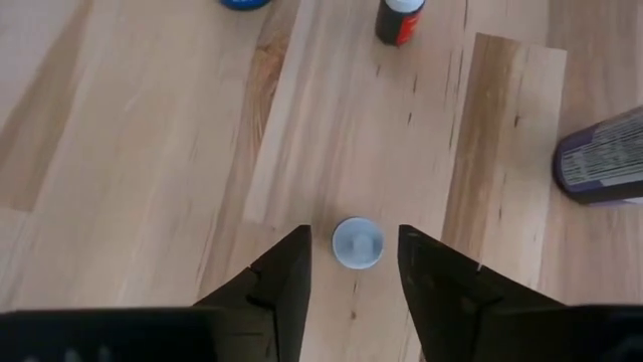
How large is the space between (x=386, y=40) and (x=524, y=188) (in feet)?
0.308

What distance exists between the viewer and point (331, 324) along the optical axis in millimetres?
138

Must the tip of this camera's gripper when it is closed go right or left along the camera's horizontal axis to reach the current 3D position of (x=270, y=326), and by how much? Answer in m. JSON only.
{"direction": "left", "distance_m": 0.021}

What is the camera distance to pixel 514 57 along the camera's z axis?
0.156 metres

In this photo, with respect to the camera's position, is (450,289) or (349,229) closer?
(450,289)

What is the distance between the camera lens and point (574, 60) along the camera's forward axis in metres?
0.155

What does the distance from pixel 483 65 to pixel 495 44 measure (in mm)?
13

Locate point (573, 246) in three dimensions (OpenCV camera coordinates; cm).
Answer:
(10.8, 2.8, 14.1)

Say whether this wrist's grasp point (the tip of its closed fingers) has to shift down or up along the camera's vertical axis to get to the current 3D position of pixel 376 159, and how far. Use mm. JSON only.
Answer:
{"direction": "up", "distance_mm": 29}

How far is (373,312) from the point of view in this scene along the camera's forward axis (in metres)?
0.139

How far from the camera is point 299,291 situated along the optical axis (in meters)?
0.083

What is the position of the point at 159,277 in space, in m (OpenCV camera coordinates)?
(-0.074, 0.042, 0.142)

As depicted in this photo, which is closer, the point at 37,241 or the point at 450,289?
the point at 450,289

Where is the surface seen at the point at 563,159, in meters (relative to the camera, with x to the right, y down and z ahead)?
(0.103, -0.010, 0.141)

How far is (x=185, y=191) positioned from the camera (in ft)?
0.484

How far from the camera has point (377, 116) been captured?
0.501 feet

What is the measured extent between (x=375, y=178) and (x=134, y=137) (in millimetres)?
114

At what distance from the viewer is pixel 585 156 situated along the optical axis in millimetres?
130

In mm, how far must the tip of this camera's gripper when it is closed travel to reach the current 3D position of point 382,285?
43

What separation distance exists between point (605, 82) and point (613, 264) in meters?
0.084

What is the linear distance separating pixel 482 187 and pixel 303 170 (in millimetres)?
81

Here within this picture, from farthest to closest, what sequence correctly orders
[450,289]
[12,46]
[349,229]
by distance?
[12,46]
[349,229]
[450,289]

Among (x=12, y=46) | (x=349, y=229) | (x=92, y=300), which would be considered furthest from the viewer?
(x=12, y=46)

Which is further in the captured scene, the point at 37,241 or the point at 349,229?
the point at 37,241

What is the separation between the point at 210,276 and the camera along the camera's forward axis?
5.58 inches

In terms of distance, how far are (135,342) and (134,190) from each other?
13.2 centimetres

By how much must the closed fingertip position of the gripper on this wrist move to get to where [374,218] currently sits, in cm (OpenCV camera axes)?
(1.0, -0.2, 3.6)
